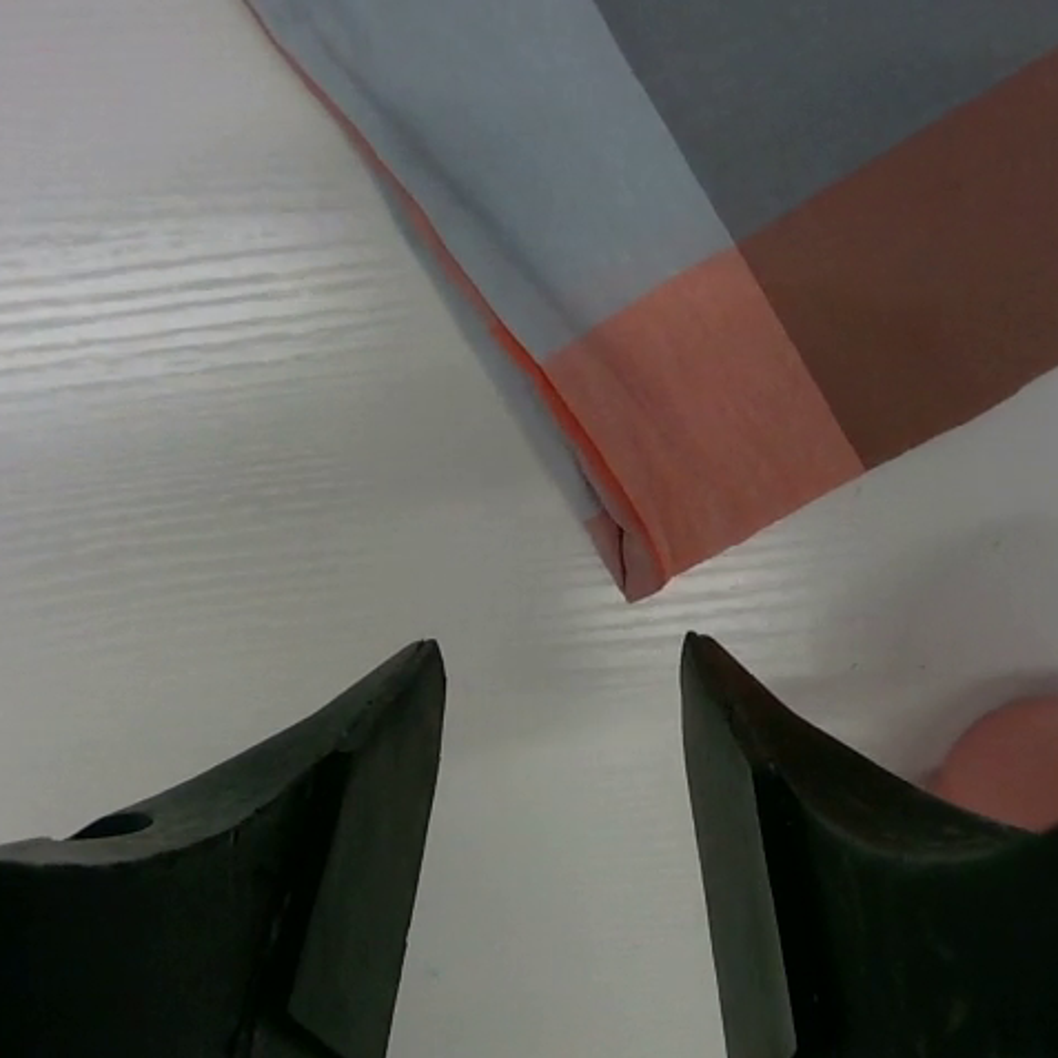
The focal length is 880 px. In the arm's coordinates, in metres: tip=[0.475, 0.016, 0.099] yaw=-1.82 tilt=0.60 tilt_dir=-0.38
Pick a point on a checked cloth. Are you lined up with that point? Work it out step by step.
Checked cloth: pixel (832, 220)
Where the gripper would land if lowered straight down: (545, 540)
Offset right in the picture: about 0.066 m
Offset up in the picture: about 0.074 m
Picture right, in the arm's axes = (cos(yaw), sin(yaw)) = (cos(-1.82), sin(-1.82)) = (-0.247, -0.969)
Picture up, in the arm's axes = (-sin(yaw), cos(yaw)) = (0.969, -0.247)
Move = offset right * picture right + offset up * picture up = 0.066 * (-0.247, -0.969) + 0.074 * (0.969, -0.247) = (0.055, -0.082) m
Target = tip + move = (0.475, 0.016) + (0.055, -0.082) = (0.530, -0.066) m
Length of the move = sqrt(0.055^2 + (-0.082)^2) = 0.099 m
Lined up (within 0.02 m)? 0.099 >= 0.02, so no
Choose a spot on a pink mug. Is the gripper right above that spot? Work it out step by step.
Pink mug: pixel (1054, 759)
Where the gripper would land if lowered straight down: (545, 540)
Offset right in the picture: about 0.121 m
Offset up in the picture: about -0.051 m
Picture right, in the arm's axes = (cos(yaw), sin(yaw)) = (cos(-1.82), sin(-1.82)) = (-0.247, -0.969)
Picture up, in the arm's axes = (-sin(yaw), cos(yaw)) = (0.969, -0.247)
Move = offset right * picture right + offset up * picture up = 0.121 * (-0.247, -0.969) + (-0.051) * (0.969, -0.247) = (-0.079, -0.105) m
Target = tip + move = (0.475, 0.016) + (-0.079, -0.105) = (0.396, -0.089) m
Length of the move = sqrt((-0.079)^2 + (-0.105)^2) = 0.131 m
Lined up (within 0.02 m)? 0.131 >= 0.02, so no
